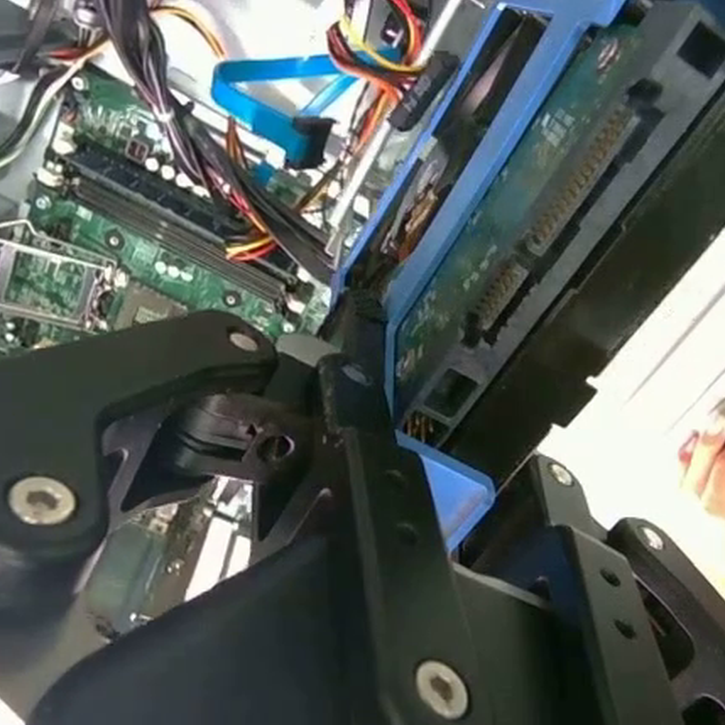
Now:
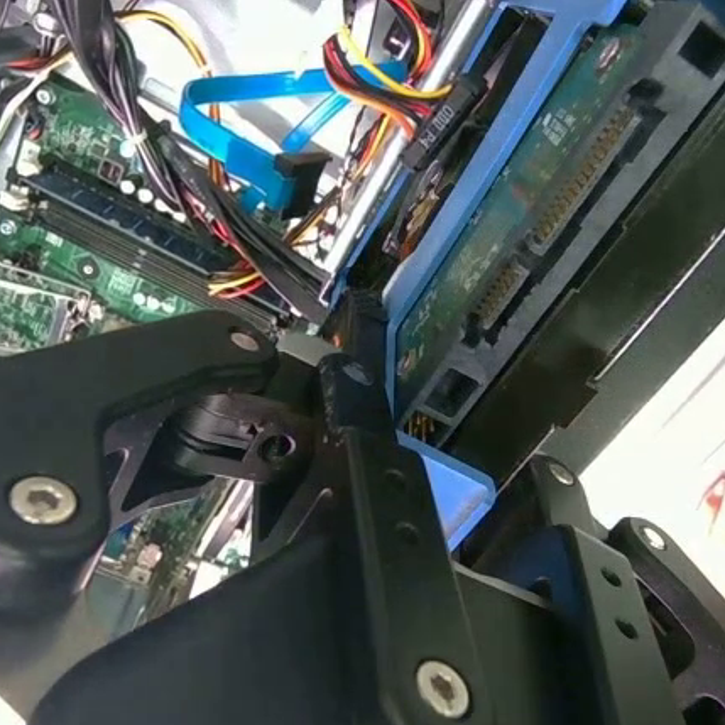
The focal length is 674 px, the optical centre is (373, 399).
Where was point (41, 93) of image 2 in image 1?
[76, 81]
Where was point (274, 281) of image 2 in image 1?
[286, 243]
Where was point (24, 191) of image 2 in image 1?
[59, 169]
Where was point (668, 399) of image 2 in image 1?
[642, 362]
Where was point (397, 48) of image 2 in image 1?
[392, 38]
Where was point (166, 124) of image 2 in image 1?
[190, 105]
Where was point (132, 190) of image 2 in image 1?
[156, 167]
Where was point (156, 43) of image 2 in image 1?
[179, 35]
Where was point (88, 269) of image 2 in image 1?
[114, 240]
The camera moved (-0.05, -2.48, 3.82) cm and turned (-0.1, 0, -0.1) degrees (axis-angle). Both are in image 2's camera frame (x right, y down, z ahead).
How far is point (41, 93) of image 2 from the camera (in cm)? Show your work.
In image 1: (76, 81)
Lens distortion: small
Without the rotation = (76, 81) rotated by (0.1, 0, 0.1) degrees = (76, 79)
Parallax in x = 76 − 41 = 35 px
Pixels from centre = 76 − 373 = -297 px
Depth = (focal length × move right − pixels from centre × move ahead) ÷ parallax = (674 × (-0.05) − (-297) × 3.82) ÷ 35 = (-33.7 − (-1134.54)) ÷ 35 = 1100.84 ÷ 35 = 31.5 cm
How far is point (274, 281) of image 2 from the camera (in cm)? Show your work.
In image 1: (286, 243)
Lens distortion: small
Without the rotation = (286, 243) rotated by (0.1, 0, 0.1) degrees = (286, 242)
Parallax in y = 242 − 281 = -39 px
Pixels from centre = 242 − 399 = -157 px
Depth = (focal length × move down − pixels from centre × move ahead) ÷ parallax = (674 × (-2.48) − (-157) × 3.82) ÷ (-39) = (-1671.52 − (-599.74)) ÷ (-39) = -1071.78 ÷ (-39) = 27.5 cm
